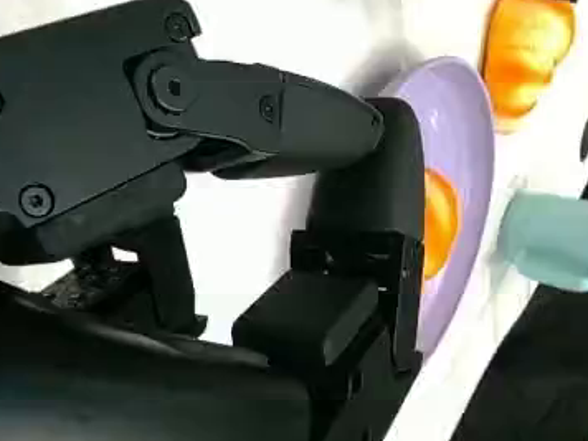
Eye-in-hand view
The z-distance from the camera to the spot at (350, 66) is 31.8 cm.
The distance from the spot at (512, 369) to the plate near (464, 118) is 70.4 cm.
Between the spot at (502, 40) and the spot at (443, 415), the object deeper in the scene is the spot at (443, 415).
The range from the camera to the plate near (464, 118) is 40.8 cm.
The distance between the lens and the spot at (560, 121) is 64.0 cm.
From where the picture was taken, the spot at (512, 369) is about 99.8 cm away.
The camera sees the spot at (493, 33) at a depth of 43.5 cm.
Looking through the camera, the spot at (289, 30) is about 27.4 cm away.
